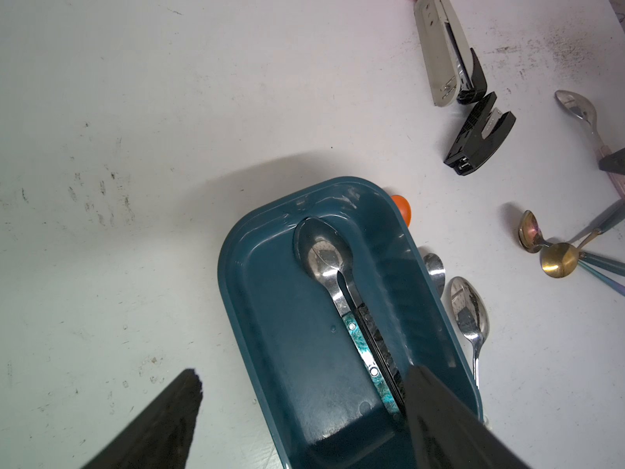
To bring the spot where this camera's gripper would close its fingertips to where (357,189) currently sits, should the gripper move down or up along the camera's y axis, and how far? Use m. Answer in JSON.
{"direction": "up", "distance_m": 0.088}

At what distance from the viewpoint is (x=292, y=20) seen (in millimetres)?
326

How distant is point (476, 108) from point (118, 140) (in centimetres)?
42.2

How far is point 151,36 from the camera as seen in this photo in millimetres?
283

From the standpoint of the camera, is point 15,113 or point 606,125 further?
point 606,125

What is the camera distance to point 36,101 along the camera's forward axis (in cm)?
24.7

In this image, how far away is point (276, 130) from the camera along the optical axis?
0.296m

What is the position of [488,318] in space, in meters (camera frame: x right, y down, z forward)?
(0.195, 0.088, 0.298)

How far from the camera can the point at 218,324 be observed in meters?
0.250

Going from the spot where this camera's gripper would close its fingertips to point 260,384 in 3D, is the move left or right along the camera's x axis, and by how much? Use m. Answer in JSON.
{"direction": "left", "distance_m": 0.036}

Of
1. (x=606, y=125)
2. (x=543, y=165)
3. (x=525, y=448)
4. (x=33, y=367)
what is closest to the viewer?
(x=33, y=367)

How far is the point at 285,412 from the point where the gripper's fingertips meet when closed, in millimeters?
178

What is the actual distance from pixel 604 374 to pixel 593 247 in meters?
0.150

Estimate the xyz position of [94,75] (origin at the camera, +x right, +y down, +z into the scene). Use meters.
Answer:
(-0.225, -0.153, 0.263)

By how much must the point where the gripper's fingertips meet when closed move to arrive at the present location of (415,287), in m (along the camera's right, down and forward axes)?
(0.097, -0.003, 0.152)

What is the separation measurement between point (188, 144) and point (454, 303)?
336 mm

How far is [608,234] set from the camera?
376 mm

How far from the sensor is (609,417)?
0.328m

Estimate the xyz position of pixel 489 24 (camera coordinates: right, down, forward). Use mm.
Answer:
(266, -297, 398)

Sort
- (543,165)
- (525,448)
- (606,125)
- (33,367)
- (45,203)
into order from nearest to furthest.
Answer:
(33,367) → (45,203) → (525,448) → (543,165) → (606,125)

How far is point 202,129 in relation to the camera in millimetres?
278

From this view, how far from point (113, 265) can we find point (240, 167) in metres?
0.148

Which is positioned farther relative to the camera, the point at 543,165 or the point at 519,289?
the point at 543,165

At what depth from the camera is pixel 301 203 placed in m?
0.237

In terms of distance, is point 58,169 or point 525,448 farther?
point 525,448

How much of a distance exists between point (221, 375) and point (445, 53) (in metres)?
0.430

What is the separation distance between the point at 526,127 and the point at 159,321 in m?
0.513
